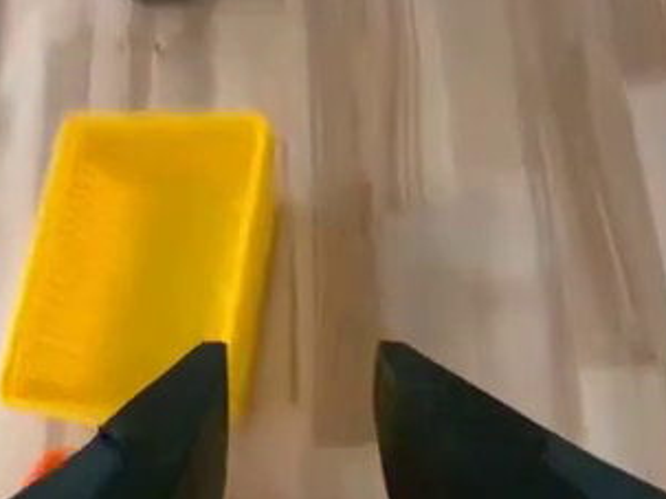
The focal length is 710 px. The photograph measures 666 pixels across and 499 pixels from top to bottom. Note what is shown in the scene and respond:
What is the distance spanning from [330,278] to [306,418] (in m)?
0.073

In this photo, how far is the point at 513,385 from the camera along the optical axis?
1.124 ft

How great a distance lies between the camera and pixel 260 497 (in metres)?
0.348

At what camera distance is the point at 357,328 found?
0.365m

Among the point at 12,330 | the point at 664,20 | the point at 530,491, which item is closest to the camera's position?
the point at 530,491

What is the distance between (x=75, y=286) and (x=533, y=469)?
12.83 inches

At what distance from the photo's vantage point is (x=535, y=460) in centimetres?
7.1

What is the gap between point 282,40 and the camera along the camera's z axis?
428mm

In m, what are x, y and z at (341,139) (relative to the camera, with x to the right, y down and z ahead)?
(0.004, -0.061, 0.399)

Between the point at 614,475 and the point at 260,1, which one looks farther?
the point at 260,1

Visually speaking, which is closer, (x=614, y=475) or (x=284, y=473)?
(x=614, y=475)

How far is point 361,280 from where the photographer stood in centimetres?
37.2

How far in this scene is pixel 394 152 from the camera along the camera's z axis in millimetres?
391

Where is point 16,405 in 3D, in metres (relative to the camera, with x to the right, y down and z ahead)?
(-0.144, 0.071, 0.308)

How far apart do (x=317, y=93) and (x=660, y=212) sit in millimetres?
186

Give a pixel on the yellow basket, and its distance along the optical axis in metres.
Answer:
[141,260], 0.389 metres

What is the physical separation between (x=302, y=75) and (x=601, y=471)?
0.370 metres

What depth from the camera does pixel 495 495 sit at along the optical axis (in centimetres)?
6.9
